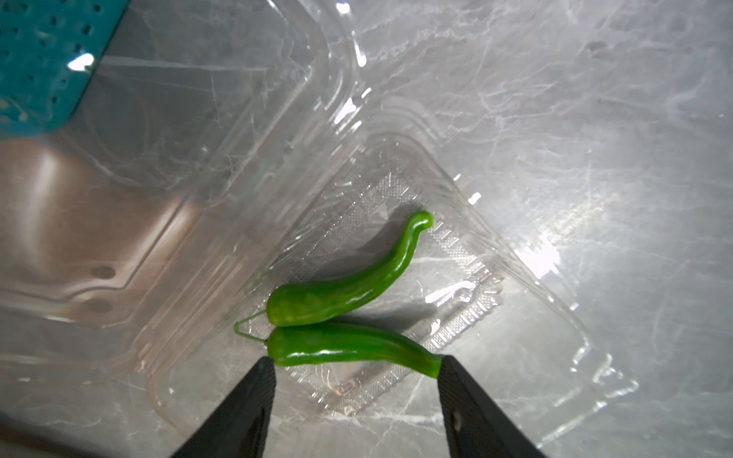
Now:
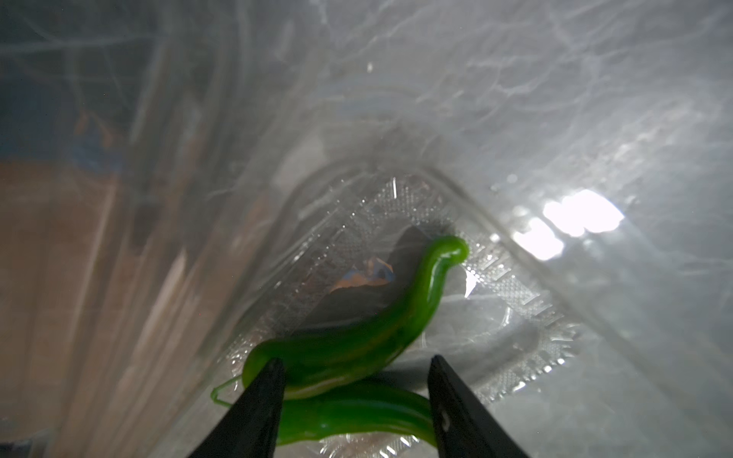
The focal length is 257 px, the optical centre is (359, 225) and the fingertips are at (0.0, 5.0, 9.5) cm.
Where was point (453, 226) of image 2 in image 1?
[425, 208]
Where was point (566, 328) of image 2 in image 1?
[493, 283]
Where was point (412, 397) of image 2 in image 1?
[390, 333]
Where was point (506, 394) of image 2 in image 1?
[456, 337]
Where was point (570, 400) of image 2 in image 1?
[499, 343]
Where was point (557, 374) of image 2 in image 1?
[489, 320]
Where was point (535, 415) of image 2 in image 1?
[477, 356]
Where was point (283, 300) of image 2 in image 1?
[302, 257]
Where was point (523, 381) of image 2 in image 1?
[467, 326]
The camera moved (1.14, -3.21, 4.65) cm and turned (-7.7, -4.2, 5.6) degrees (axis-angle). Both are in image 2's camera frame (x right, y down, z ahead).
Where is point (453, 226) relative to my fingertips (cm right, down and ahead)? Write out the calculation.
In image 1: (425, 208)
Lens distortion: small
Without the rotation = (425, 208) rotated by (7.7, 4.2, -5.6) degrees = (443, 164)
Disparity in y = 164 - 226 = -62 px
Pixels from centre = 164 - 225 = -61 px
Depth = (focal length * move down - pixels from centre * move ahead) / disparity = (257 * (-3.21) - (-61) * 4.65) / (-62) = (-824.97 - (-283.65)) / (-62) = -541.32 / (-62) = 8.7 cm
Right of the camera = (x - centre x) * depth / focal length = (453 - 359) * 8.7 / 257 = 3.2 cm
Down from the camera = (y - centre y) * depth / focal length = (226 - 225) * 8.7 / 257 = 0.0 cm
From the fingertips = (right, down, depth) - fingertips = (3.2, 0.0, 8.7) - (0.0, 5.0, 9.5) = (3.2, -5.0, -0.8) cm
Is that point where the fingertips would close? no
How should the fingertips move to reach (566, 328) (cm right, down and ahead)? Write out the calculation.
In image 1: (493, 283)
Lens distortion: small
Without the rotation = (493, 283) rotated by (7.7, 4.2, -5.6) degrees = (519, 235)
Disparity in y = 235 - 328 = -93 px
Pixels from centre = 235 - 225 = 10 px
Depth = (focal length * move down - pixels from centre * move ahead) / disparity = (257 * (-3.21) - 10 * 4.65) / (-93) = (-824.97 - 46.5) / (-93) = -871.47 / (-93) = 9.4 cm
Right of the camera ~ 7.6 cm
Down from the camera ~ 3.5 cm
From the fingertips = (right, down, depth) - fingertips = (7.6, 3.5, 9.4) - (0.0, 5.0, 9.5) = (7.6, -1.5, -0.1) cm
Is that point where the fingertips would close? no
